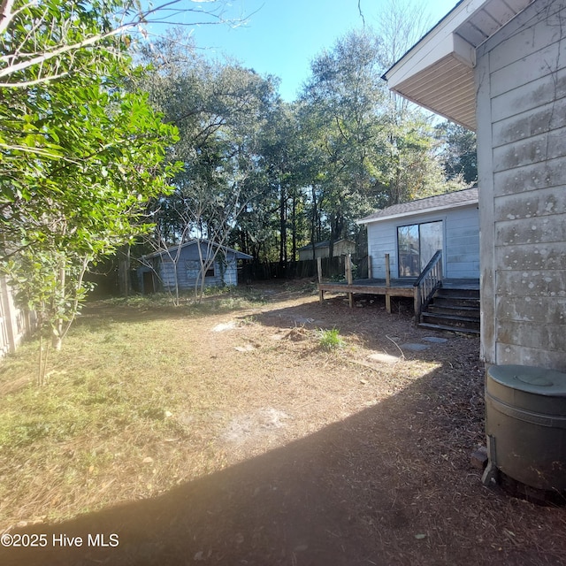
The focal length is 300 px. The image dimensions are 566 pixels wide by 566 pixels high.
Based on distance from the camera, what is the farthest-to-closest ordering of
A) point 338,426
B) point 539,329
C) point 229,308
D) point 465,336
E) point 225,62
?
point 225,62
point 229,308
point 465,336
point 338,426
point 539,329

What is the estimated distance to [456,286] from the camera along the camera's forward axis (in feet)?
26.2

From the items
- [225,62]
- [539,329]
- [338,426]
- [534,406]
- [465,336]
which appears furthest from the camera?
[225,62]

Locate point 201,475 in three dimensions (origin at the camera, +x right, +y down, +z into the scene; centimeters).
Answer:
(-63, 149, 236)

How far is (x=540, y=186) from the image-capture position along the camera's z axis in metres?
2.24

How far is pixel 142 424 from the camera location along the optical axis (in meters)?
3.13

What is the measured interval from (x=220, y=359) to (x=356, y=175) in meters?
14.0

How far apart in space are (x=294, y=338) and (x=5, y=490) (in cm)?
475

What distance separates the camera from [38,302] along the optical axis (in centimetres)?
457

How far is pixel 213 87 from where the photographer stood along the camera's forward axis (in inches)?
539

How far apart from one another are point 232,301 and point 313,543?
11.3 m

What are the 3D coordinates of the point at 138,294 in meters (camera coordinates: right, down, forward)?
(-8.63, 0.66, 18.17)

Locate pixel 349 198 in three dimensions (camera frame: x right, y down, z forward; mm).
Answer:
(3554, -4496, 16203)

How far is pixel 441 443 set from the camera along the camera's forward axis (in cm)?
262

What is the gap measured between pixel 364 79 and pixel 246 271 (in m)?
14.2

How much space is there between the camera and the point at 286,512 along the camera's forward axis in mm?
1956

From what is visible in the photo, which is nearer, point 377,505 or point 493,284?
point 377,505

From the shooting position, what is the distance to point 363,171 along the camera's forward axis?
53.1ft

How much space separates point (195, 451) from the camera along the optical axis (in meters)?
2.67

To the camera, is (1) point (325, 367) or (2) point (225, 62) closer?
(1) point (325, 367)

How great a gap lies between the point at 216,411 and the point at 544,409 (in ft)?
9.51

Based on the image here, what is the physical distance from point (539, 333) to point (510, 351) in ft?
0.88

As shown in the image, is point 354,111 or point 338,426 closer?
point 338,426
